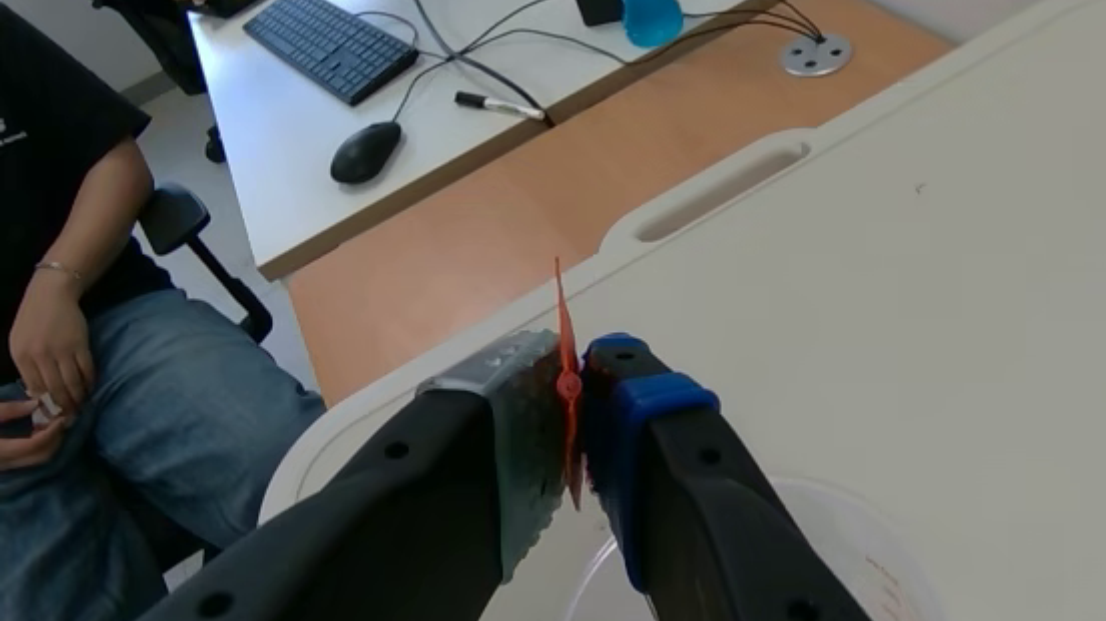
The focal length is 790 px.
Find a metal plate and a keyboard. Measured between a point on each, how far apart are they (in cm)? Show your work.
Metal plate: at (808, 59), depth ≈ 83.9 cm
Keyboard: at (313, 35), depth ≈ 113.8 cm
Gap in the image plane ≈ 67.9 cm
Depth gap = 113.8 − 83.9 = 29.9 cm
Total distance = √(gap in the image plane² + depth gap²) = √(67.9² + 29.9²) = 74.2 cm
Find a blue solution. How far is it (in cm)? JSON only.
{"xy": [652, 11], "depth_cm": 90.6}
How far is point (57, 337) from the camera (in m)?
0.930
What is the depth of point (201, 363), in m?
1.000
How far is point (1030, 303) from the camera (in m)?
0.315
